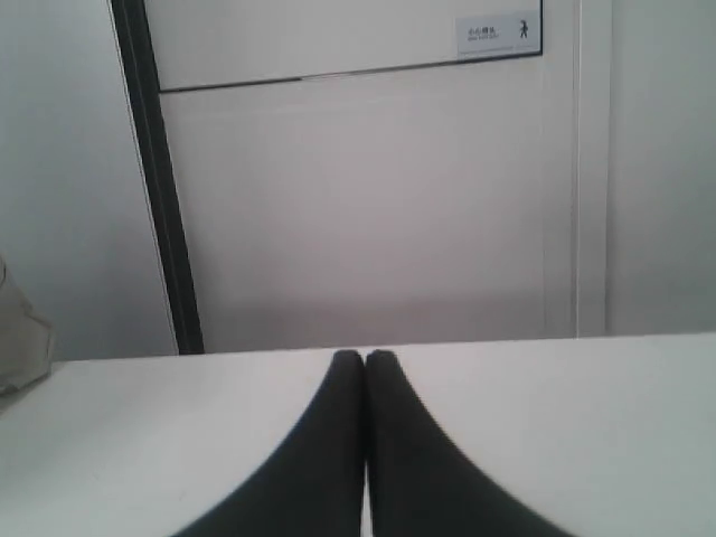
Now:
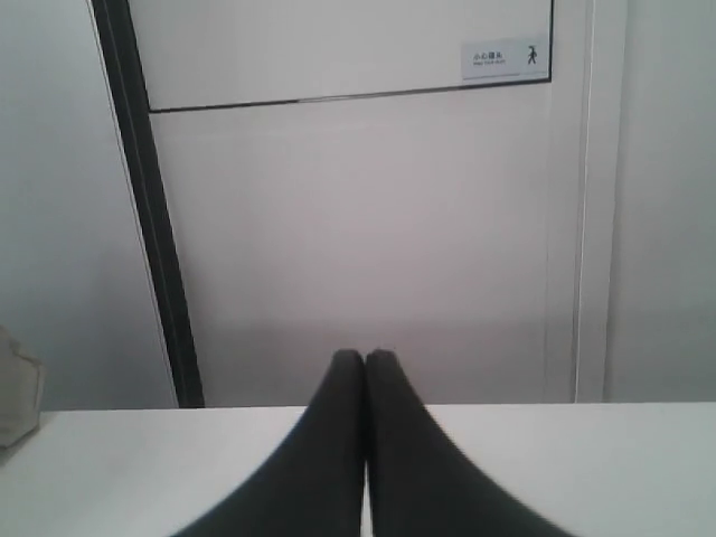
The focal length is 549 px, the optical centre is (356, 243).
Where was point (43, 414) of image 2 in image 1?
[54, 363]
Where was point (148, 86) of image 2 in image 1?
[159, 68]
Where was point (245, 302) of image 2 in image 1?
[250, 279]
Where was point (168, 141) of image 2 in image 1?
[177, 121]
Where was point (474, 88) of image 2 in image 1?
[470, 63]
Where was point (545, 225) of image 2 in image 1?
[542, 195]
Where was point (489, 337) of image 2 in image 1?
[490, 310]
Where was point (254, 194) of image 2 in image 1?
[259, 171]
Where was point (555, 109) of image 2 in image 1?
[548, 80]
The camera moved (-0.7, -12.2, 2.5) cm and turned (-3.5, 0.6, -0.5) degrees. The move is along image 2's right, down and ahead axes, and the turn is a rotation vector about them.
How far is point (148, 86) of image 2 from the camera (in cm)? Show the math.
Same point in image 1: (159, 68)
Lens distortion: small
With the camera's turn undone = (159, 68) rotated by (3.5, -0.6, 0.5) degrees = (150, 28)
Parallax in y = 28 − 86 = -58 px
Pixels from centre = 28 − 243 = -215 px
Depth = (focal length × move down − pixels from centre × move ahead) / parallax = (549 × (-12.2) − (-215) × 2.5) / (-58) = (-6697.8 − (-537.5)) / (-58) = -6160.3 / (-58) = 106.2 cm
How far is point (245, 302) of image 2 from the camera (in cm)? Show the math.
Same point in image 1: (250, 279)
Lens distortion: small
With the camera's turn undone = (250, 279) rotated by (3.5, -0.6, 0.5) degrees = (244, 245)
Parallax in y = 245 − 302 = -57 px
Pixels from centre = 245 − 243 = 2 px
Depth = (focal length × move down − pixels from centre × move ahead) / parallax = (549 × (-12.2) − 2 × 2.5) / (-57) = (-6697.8 − 5) / (-57) = -6702.8 / (-57) = 117.6 cm
